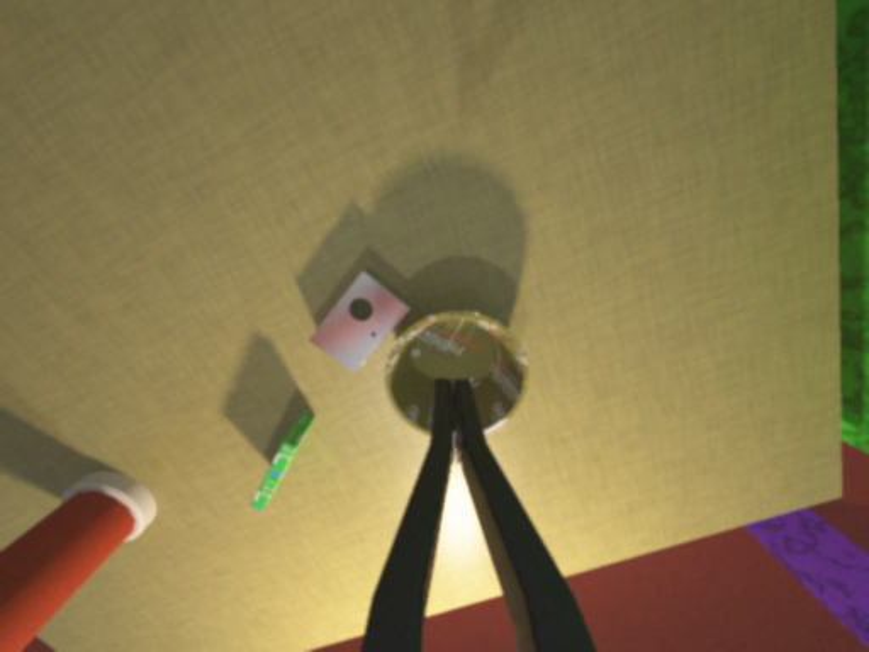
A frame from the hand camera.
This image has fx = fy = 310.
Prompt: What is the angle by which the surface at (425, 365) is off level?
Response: About 1 degree.

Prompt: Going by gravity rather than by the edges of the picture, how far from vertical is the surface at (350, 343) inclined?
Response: About 90 degrees.

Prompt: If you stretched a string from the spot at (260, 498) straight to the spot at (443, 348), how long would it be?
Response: About 23.4 centimeters.

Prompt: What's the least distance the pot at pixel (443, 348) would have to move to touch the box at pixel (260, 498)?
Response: About 10.1 centimeters.

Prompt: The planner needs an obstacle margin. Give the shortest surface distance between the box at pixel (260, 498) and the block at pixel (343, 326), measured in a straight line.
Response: About 8.2 centimeters.

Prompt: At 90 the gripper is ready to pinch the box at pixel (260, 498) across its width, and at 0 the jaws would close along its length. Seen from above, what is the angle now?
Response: About 60 degrees.

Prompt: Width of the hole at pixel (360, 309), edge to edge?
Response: About 2.2 centimeters.

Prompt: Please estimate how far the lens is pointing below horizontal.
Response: About 71 degrees.

